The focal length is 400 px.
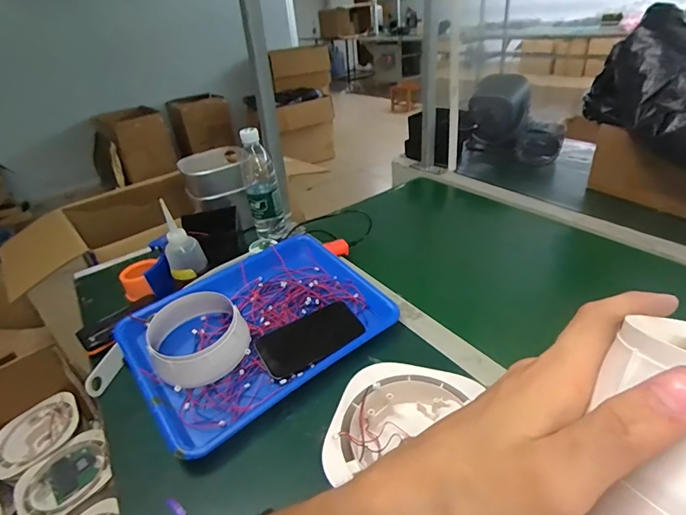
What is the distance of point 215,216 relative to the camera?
2.787 feet

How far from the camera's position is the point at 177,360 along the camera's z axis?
1.588ft

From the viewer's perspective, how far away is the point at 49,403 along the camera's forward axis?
2.465 feet

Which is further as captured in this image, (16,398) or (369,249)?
(369,249)

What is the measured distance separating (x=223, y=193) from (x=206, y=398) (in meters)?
0.457

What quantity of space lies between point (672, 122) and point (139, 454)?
34.03 inches

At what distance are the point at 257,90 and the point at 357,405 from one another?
583mm

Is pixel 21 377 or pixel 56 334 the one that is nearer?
pixel 21 377

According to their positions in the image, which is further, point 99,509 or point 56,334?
point 56,334

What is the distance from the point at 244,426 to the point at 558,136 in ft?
3.217

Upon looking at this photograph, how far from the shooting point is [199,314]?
58.5 cm

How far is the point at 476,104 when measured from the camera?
3.557 feet

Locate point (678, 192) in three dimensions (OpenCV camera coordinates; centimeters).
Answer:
(57.8, -11.2, 69.6)

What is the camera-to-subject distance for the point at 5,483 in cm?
64.3

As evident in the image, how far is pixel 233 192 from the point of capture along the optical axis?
0.812 m

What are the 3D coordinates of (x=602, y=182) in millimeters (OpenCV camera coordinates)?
(537, -155, 837)

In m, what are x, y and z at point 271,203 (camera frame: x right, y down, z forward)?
(-0.136, -0.103, 0.773)

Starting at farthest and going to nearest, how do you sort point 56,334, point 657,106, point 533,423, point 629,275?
point 56,334, point 629,275, point 657,106, point 533,423

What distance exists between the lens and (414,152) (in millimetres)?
1163

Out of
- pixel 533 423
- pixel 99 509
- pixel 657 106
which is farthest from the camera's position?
pixel 657 106

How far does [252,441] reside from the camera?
0.453 m

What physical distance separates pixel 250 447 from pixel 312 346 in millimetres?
143

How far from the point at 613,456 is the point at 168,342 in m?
0.546
